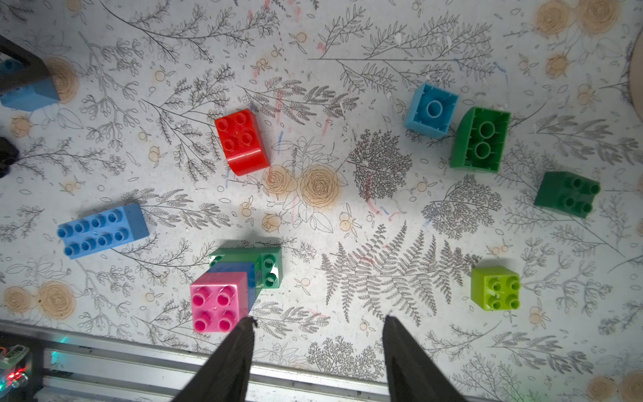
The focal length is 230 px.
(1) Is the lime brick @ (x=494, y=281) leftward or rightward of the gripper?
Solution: right
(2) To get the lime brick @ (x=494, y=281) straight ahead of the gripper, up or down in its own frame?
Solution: down
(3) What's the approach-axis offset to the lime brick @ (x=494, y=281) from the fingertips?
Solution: 8.9 cm
